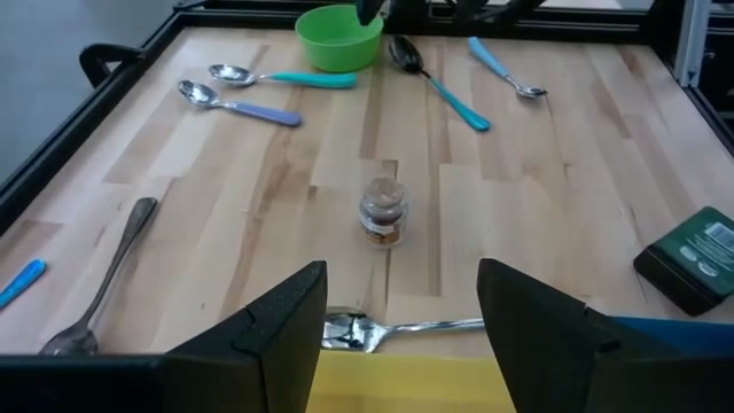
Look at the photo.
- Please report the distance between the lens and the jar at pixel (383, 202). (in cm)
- From the viewpoint of this photo, the jar at pixel (383, 202) is 29.1 centimetres away.
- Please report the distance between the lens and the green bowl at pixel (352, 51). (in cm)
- From the viewpoint of this photo, the green bowl at pixel (352, 51) is 47.5 centimetres away.
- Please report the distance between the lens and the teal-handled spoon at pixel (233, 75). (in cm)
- From the viewpoint of this photo, the teal-handled spoon at pixel (233, 75) is 48.5 centimetres away.
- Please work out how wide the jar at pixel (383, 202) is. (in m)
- The jar at pixel (383, 202) is approximately 0.038 metres in width.
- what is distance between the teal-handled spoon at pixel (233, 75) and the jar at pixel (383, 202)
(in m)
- distance from the teal-handled spoon at pixel (233, 75) to the jar at pixel (383, 202) is roughly 0.320 metres
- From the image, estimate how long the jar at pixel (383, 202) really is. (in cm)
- Taking its longest dimension, the jar at pixel (383, 202) measures about 6.1 centimetres.
